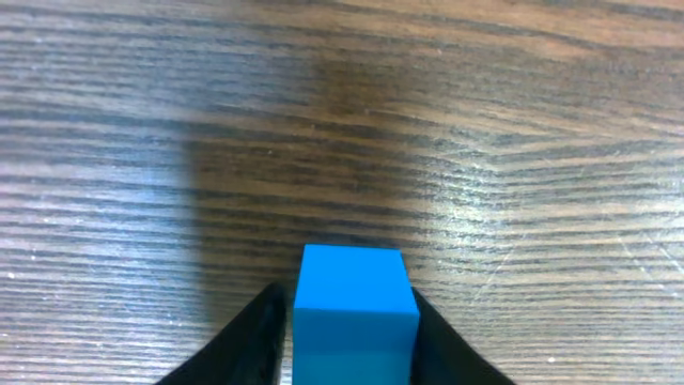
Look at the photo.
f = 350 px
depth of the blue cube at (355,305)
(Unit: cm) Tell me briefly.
That's 7.2 centimetres.
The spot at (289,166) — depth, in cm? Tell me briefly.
Maybe 8.7 centimetres.
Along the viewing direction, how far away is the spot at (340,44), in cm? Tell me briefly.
Estimated at 7.9 centimetres.
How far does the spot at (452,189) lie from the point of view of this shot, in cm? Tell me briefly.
Estimated at 9.0 centimetres.
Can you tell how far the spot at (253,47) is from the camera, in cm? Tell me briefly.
It's roughly 7.8 centimetres from the lens.
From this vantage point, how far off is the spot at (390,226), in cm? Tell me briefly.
I'd estimate 9.3 centimetres.
